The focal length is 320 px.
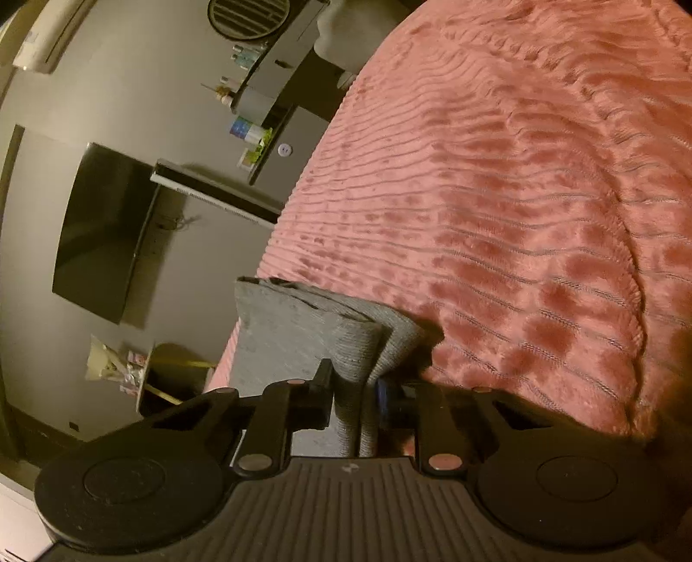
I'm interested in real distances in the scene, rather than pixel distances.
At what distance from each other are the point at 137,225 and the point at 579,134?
185.1 cm

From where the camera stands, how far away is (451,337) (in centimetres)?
13.6

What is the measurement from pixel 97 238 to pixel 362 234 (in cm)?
183.5

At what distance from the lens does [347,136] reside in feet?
1.13

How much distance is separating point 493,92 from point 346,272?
0.17 metres

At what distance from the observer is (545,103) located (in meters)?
0.12

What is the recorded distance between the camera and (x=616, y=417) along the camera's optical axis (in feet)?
0.22

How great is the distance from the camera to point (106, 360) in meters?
1.48

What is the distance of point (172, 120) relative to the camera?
1281 mm

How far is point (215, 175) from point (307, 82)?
2.201 feet

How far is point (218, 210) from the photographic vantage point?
64.63 inches

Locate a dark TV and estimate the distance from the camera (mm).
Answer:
(104, 233), 1374 mm

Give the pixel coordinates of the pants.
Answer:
(346, 341)

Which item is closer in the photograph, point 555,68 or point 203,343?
point 555,68

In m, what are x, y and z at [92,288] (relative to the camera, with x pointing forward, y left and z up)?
(1.454, 1.533, 0.022)

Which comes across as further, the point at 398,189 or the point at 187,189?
the point at 187,189

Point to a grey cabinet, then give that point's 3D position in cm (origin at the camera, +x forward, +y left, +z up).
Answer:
[277,142], at (120.3, 31.0, 61.3)

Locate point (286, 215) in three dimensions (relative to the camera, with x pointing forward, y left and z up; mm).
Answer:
(442, 93, 108)

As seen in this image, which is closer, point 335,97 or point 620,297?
point 620,297

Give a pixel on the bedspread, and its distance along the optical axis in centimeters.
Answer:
(519, 194), 12.7 centimeters

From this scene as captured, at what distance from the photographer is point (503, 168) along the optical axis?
0.14 metres
